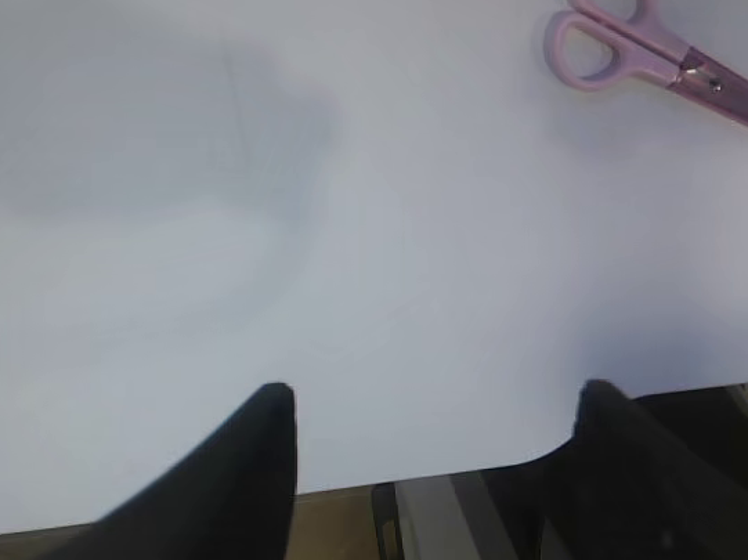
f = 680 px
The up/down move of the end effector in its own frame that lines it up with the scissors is 5.1 centimeters up.
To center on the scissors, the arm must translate right.
